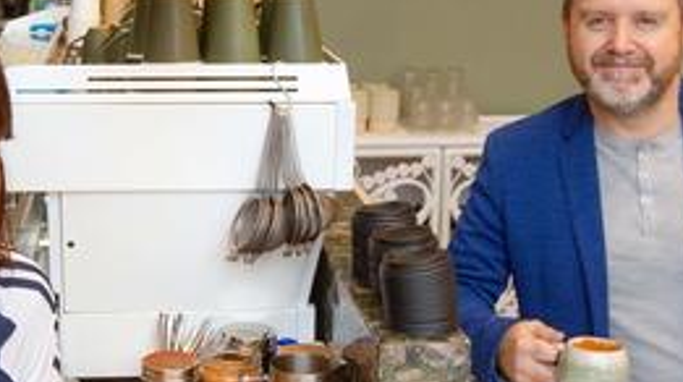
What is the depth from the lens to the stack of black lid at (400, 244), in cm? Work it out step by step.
Edges: (370, 277), (432, 230)
Actual size parallel to the image plane ~ 11.7 cm
Size in the image = sqrt((432 - 370)**2 + (277 - 230)**2) = 78 px
Focal length ~ 1330 px
Depth = focal length * actual size / size in the image = 1330 * 11.7 / 78 = 199.5 cm
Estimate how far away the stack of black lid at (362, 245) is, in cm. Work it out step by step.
Edges: (410, 203), (352, 280)
Actual size parallel to the image plane ~ 15.8 cm
Size in the image = sqrt((410 - 352)**2 + (280 - 203)**2) = 96 px
Depth = focal length * actual size / size in the image = 1330 * 15.8 / 96 = 218.9 cm
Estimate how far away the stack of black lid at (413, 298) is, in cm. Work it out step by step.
Edges: (419, 246), (419, 339)
Actual size parallel to the image plane ~ 12.6 cm
Size in the image = 339 - 246 = 93 px
Depth = focal length * actual size / size in the image = 1330 * 12.6 / 93 = 180.2 cm
